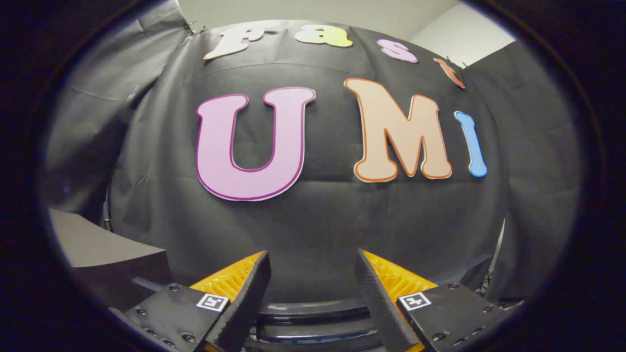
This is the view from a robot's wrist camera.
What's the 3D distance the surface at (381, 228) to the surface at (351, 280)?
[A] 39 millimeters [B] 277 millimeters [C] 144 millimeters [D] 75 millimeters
[C] 144 millimeters
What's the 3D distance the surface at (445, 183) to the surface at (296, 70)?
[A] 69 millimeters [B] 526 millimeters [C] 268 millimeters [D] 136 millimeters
[B] 526 millimeters
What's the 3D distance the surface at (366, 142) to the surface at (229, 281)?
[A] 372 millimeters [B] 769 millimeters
[A] 372 millimeters
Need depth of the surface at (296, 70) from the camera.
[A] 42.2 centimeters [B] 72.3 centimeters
[A] 42.2 centimeters
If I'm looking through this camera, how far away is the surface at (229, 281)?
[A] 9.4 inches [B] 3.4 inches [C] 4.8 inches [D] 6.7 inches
[B] 3.4 inches
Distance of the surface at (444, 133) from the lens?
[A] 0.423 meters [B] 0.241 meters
[A] 0.423 meters
